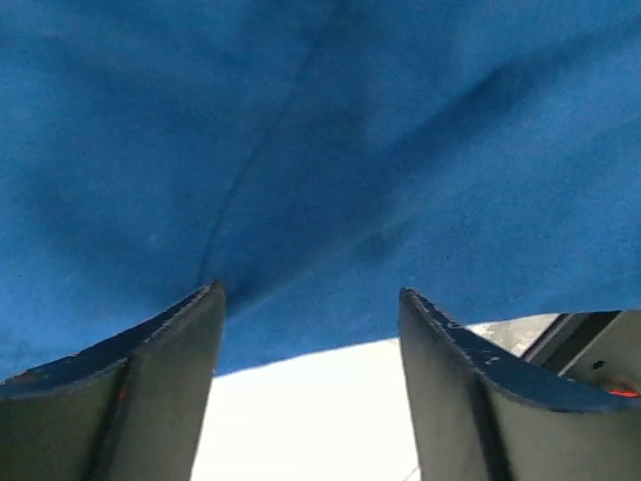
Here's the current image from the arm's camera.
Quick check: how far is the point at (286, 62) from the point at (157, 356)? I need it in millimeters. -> about 84mm
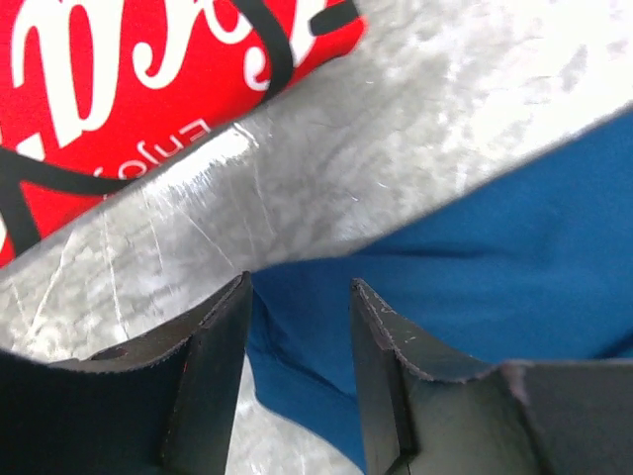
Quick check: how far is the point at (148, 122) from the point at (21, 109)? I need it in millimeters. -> about 31mm
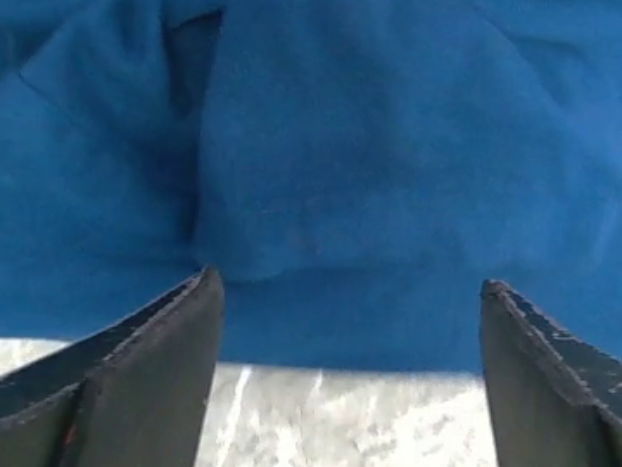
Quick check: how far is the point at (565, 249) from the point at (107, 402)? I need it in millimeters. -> about 226mm
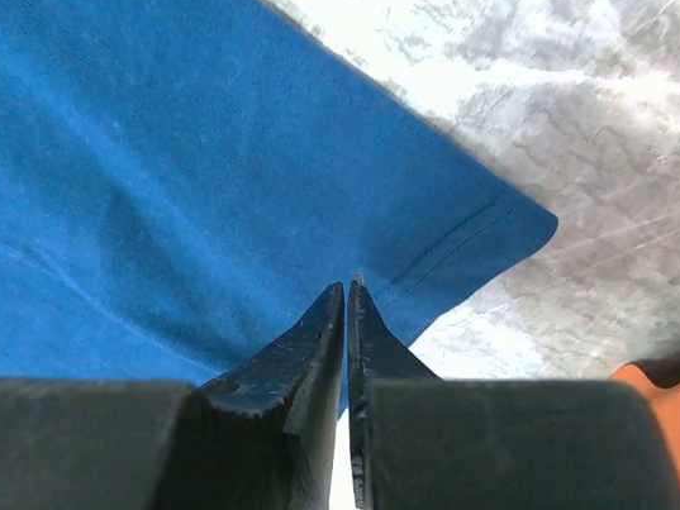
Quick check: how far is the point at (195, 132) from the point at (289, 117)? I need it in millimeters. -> about 27mm
